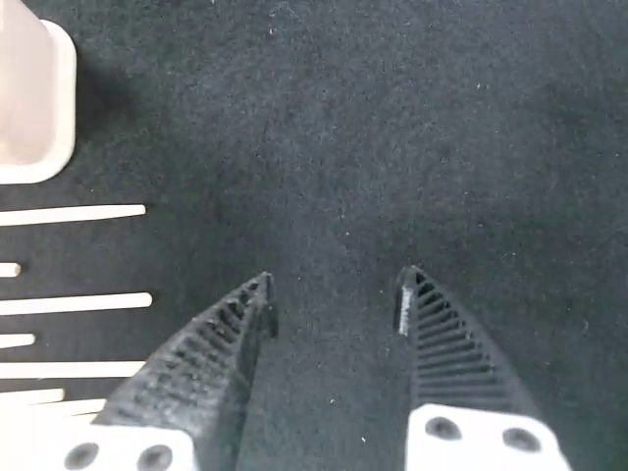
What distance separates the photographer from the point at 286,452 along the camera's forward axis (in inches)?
6.80

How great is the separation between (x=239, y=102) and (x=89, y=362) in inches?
4.81

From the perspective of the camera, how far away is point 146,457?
0.240ft

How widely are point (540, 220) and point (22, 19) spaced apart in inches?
8.23

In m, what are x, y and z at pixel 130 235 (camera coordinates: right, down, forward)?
(-0.073, 0.003, 0.184)

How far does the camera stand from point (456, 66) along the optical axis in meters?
0.190

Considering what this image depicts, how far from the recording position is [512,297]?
17.8 cm

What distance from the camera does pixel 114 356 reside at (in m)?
0.179

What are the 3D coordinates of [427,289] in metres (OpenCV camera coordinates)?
(0.033, 0.017, 0.123)

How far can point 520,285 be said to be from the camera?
178 mm

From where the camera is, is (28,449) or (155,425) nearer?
(155,425)

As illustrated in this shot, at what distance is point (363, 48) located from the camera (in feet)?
0.630

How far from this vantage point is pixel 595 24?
19.1cm

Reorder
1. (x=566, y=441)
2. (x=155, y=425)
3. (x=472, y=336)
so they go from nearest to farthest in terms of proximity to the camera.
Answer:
1. (x=155, y=425)
2. (x=472, y=336)
3. (x=566, y=441)

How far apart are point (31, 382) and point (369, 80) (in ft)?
0.605

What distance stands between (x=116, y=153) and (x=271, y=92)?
7.0cm

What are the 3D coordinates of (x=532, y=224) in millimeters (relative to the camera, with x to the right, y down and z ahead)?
(91, -2, 181)

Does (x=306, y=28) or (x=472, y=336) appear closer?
(x=472, y=336)

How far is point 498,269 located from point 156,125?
15.4 centimetres

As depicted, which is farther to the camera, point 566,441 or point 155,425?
point 566,441

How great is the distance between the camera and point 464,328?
103mm

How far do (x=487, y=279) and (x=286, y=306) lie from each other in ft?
0.267

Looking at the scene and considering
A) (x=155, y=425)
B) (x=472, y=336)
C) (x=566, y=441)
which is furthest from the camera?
(x=566, y=441)
